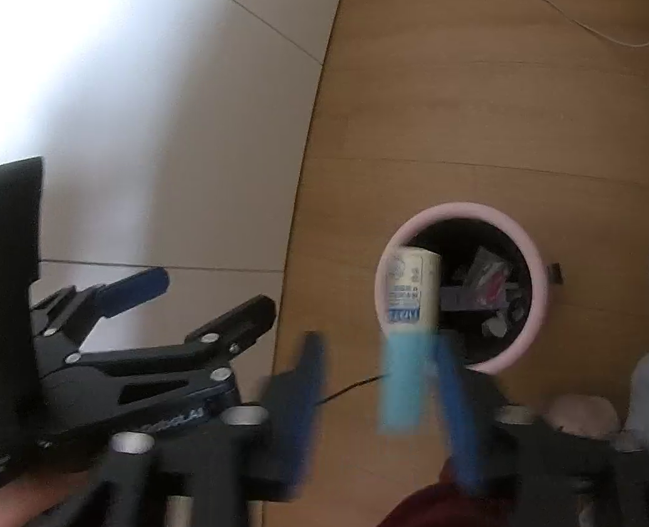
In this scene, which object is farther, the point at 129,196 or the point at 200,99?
the point at 200,99

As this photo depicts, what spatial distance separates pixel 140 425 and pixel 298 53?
2.319 ft

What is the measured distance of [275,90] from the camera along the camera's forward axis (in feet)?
2.074

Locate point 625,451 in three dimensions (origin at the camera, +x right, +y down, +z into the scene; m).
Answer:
(0.061, 0.041, 0.055)

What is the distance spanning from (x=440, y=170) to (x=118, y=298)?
0.509 metres

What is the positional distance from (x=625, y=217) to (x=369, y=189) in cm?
41.7

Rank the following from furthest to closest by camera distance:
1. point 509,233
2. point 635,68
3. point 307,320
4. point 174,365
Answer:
point 307,320, point 635,68, point 509,233, point 174,365

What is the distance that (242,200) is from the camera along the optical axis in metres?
0.632

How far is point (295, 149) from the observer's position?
0.711 meters

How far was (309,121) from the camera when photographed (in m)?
0.724

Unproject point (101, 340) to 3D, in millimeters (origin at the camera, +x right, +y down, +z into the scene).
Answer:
(-303, 105, 451)

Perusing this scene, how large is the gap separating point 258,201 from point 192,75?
0.818 ft

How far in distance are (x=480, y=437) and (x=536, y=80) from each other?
60.3 centimetres

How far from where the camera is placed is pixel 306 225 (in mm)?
723

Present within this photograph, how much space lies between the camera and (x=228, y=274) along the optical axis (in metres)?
0.639

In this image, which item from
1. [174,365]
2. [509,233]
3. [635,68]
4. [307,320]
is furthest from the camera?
[307,320]

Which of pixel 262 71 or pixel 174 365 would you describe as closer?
pixel 174 365

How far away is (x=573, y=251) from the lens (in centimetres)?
46.0

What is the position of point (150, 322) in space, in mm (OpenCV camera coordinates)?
(-256, 86, 520)

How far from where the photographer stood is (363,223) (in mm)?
654

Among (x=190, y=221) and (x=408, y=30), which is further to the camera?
(x=408, y=30)

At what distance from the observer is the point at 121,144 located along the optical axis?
0.434 metres

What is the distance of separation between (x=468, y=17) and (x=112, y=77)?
0.582 m
